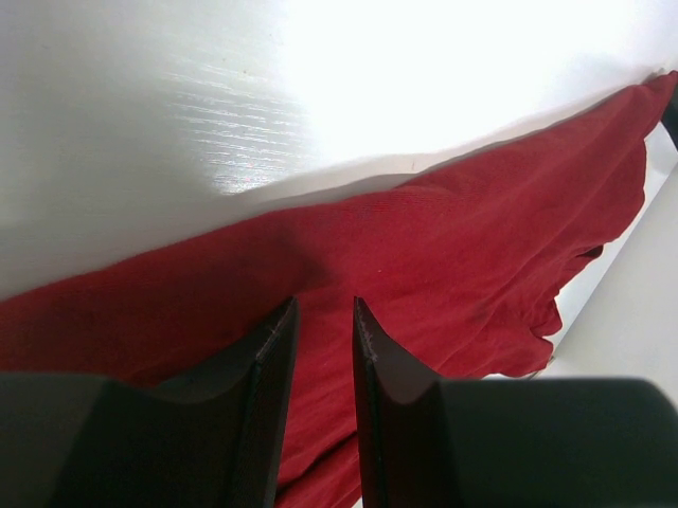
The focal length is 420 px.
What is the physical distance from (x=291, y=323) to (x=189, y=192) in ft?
0.179

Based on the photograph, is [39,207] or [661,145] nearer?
[39,207]

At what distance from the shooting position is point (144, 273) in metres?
0.105

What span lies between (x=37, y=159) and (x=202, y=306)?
5.8cm

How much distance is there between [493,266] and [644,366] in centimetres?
66.6

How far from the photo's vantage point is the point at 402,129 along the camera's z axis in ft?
0.459

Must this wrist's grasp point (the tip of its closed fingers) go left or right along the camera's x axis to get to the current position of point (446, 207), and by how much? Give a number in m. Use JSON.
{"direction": "right", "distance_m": 0.051}

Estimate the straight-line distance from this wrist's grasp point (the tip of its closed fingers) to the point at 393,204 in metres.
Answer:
0.044

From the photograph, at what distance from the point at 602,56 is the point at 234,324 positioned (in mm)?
235

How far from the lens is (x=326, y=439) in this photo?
0.209 metres

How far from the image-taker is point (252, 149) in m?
0.105

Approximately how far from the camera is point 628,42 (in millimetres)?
236

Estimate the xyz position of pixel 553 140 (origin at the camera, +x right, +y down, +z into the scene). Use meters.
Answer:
(0.115, -0.063, 0.221)

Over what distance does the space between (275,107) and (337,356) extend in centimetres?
10.8

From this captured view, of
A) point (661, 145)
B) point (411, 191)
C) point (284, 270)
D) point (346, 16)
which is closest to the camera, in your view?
point (346, 16)

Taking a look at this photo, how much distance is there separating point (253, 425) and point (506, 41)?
0.157 meters

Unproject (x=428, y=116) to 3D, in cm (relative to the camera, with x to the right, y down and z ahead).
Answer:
(3.2, -5.0, 14.6)

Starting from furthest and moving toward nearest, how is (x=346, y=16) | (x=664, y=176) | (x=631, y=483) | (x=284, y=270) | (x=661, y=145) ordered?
(x=664, y=176)
(x=661, y=145)
(x=284, y=270)
(x=346, y=16)
(x=631, y=483)

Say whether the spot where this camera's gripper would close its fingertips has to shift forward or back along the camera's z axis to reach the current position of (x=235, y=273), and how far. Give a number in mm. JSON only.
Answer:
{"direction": "back", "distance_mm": 27}

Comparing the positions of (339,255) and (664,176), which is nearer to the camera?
(339,255)

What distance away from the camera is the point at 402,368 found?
86mm

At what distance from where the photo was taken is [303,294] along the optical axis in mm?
146

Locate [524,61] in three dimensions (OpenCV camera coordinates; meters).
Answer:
(0.077, -0.081, 0.170)

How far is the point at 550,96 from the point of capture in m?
0.203

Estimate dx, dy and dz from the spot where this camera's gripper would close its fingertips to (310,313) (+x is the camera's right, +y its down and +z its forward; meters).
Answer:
(-0.004, 0.004, 0.005)

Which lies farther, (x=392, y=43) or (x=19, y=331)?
(x=392, y=43)

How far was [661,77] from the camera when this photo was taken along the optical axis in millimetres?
305
